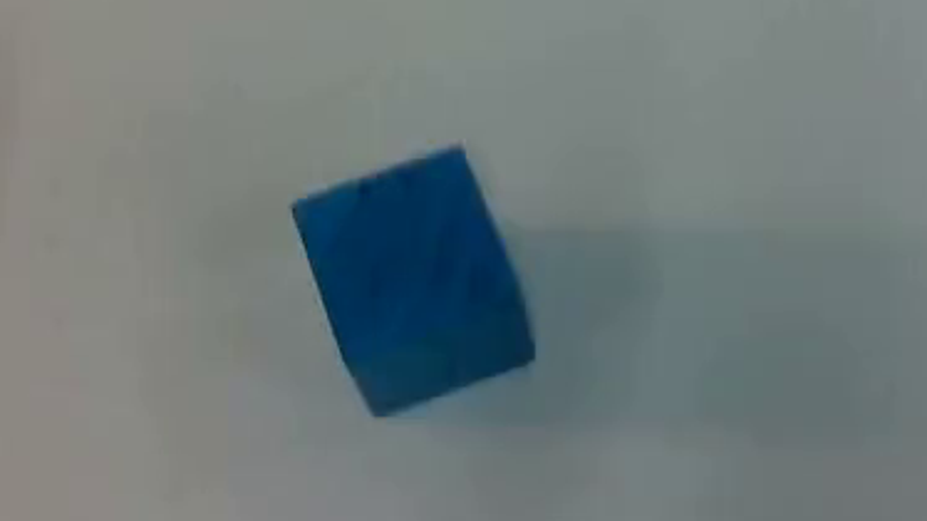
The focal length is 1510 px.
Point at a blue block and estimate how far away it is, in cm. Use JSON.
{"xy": [422, 298], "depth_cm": 38.4}
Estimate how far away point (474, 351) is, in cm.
40.3
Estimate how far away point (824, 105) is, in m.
0.46
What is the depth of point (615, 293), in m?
0.44
